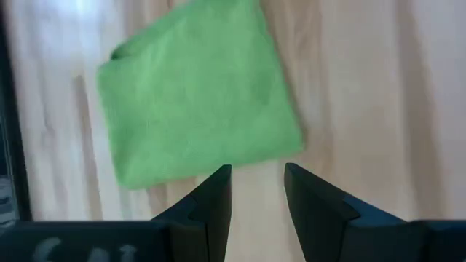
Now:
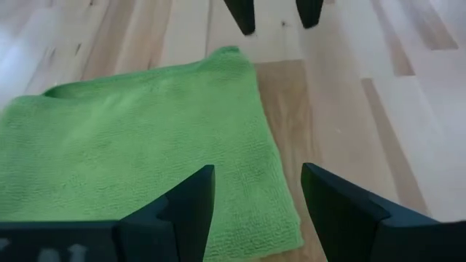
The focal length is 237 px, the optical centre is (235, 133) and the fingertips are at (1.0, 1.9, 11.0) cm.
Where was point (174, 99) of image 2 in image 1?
[192, 38]
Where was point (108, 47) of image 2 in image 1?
out of view
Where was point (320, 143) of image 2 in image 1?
[327, 52]
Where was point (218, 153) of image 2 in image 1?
[234, 84]
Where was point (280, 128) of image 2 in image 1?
[287, 42]
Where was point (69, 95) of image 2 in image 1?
[126, 53]
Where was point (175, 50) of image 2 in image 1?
out of view
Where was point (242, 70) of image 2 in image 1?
out of view
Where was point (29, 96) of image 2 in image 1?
[104, 64]
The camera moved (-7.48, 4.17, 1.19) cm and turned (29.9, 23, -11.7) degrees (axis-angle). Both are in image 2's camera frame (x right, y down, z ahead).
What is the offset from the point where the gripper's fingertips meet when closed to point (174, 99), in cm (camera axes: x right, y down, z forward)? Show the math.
Match in image 1: (192, 38)
Lens distortion: small
Without the rotation = (192, 38) rotated by (-29.9, -23, 11.7) degrees = (97, 145)
Disparity in x = 97 - 174 = -77 px
Pixels from centre = 97 - 235 = -138 px
Depth = (focal length · move right - pixels from centre · move ahead) / disparity = (237 · (-7.48) - (-138) · 1.19) / (-77) = (-1772.76 - (-164.22)) / (-77) = -1608.54 / (-77) = 20.9 cm
Right of the camera = (x - centre x) · depth / focal length = (174 - 235) · 20.9 / 237 = -5.4 cm
Down from the camera = (y - centre y) · depth / focal length = (99 - 133) · 20.9 / 237 = -3.0 cm
From the fingertips = (right, down, depth) - fingertips = (-5.4, -3.0, 20.9) - (1.0, 1.9, 11.0) = (-6.4, -4.9, 9.9) cm
Between the fingers? no
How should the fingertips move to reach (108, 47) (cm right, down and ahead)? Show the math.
Match in image 1: out of view, so can't triangulate
Depth ≈ 26.0 cm
Right of the camera ≈ -14.1 cm
Down from the camera ≈ -9.5 cm
From the fingertips = (right, down, depth) - fingertips = (-14.1, -9.5, 26.0) - (1.0, 1.9, 11.0) = (-15.1, -11.4, 15.0) cm
Between the fingers? no
